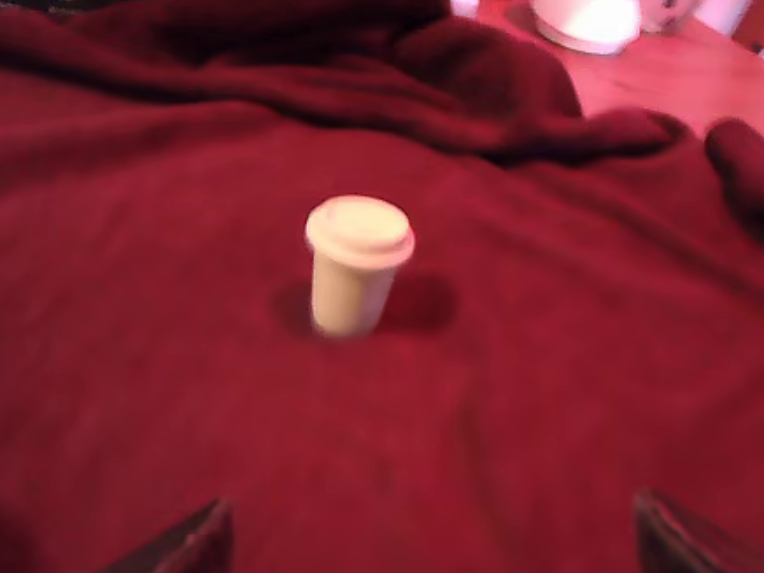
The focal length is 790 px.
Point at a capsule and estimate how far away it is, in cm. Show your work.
Pixel: (354, 263)
Endpoints: (360, 197), (360, 335)
Size in the image = 335 - 197 = 138 px
Physical size: about 4.7 cm
Distance = focal length * physical size / size in the image = 790 * 4.7 / 138 = 26.9 cm
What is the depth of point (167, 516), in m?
0.206
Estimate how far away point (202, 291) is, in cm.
27.8
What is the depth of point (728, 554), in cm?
10.2
